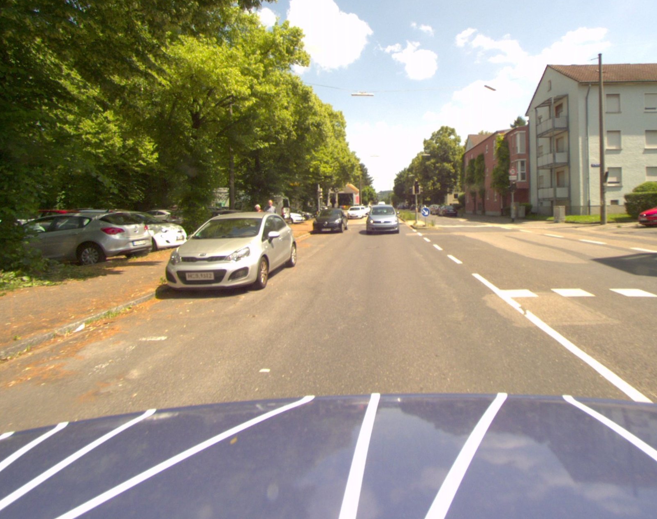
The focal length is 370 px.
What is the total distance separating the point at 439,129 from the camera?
6913cm

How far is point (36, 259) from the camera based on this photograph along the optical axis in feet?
28.0

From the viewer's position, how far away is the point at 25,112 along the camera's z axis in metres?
8.42

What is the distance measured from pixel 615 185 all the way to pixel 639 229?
34.5 feet

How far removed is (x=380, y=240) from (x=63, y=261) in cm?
1132

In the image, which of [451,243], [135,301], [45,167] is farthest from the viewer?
[451,243]

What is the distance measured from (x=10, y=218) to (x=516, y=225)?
24898mm

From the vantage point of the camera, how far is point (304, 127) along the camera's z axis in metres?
22.8

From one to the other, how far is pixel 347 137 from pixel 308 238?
3263 centimetres

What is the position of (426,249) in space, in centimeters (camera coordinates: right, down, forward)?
(351, -35, 1279)

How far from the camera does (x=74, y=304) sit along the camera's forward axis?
7.17 m

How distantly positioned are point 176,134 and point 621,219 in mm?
24126

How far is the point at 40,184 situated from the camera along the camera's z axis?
8770 millimetres

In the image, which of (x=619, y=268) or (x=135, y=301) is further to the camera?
(x=619, y=268)

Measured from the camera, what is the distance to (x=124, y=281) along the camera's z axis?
9133 mm

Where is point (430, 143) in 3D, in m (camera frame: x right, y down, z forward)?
(20.04, -22.41, 68.15)

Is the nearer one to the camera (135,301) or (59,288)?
(135,301)

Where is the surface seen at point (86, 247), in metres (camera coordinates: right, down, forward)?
(-6.21, -0.40, 10.79)

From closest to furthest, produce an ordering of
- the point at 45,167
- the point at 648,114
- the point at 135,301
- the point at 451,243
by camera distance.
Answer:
the point at 135,301 → the point at 45,167 → the point at 451,243 → the point at 648,114

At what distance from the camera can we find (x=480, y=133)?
59007 millimetres

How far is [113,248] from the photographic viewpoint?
10572 mm

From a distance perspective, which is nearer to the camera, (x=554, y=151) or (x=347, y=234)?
(x=347, y=234)

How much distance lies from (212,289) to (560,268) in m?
7.76
